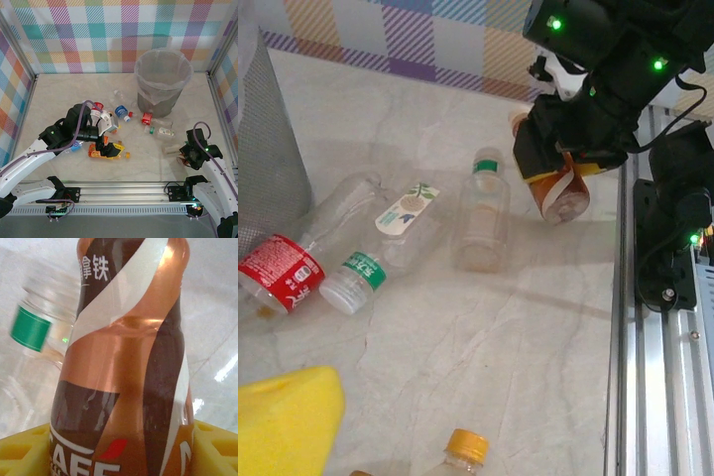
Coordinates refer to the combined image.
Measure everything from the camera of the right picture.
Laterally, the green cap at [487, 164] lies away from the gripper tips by 2.2 inches to the left.
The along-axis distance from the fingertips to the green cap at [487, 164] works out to 15.6 inches.
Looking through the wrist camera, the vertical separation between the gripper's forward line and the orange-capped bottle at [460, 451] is 7.7 inches down.
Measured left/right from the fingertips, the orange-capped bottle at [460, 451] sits 2.2 inches to the left.
